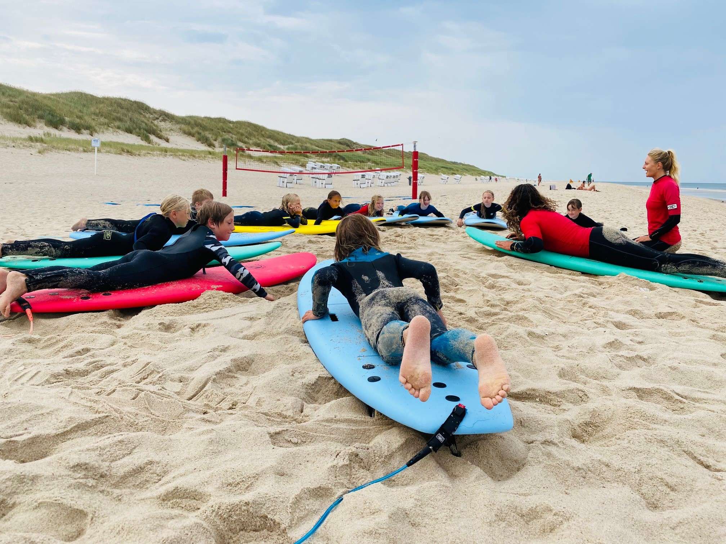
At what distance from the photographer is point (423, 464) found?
6.37 ft

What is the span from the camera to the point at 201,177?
2033cm

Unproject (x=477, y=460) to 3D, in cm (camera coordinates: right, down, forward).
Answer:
(46, 76, 201)

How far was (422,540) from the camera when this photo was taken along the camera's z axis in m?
1.54

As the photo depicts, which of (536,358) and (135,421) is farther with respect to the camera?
(536,358)

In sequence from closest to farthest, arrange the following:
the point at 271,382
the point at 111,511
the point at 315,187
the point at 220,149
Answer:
the point at 111,511
the point at 271,382
the point at 315,187
the point at 220,149

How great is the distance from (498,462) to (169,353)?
1.87 metres

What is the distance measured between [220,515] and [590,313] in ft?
10.4

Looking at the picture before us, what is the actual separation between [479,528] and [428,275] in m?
1.66

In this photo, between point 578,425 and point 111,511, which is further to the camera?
point 578,425

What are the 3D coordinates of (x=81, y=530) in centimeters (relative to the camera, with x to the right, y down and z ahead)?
(-84, 77, 149)

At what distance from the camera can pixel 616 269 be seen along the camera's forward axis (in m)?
5.07

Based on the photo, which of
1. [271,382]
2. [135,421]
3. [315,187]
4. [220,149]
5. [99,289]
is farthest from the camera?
[220,149]

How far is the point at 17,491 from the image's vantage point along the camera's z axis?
1.58 m

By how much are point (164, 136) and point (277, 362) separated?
92.8ft

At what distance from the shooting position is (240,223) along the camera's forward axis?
759 centimetres

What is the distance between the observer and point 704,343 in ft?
10.4

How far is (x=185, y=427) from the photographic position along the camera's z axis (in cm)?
211

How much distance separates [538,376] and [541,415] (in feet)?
1.49

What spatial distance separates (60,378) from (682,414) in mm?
2990

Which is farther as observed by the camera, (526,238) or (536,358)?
(526,238)

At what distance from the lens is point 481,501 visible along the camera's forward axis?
1.71 m

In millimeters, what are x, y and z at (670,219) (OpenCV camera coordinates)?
(3101, -529, 5055)
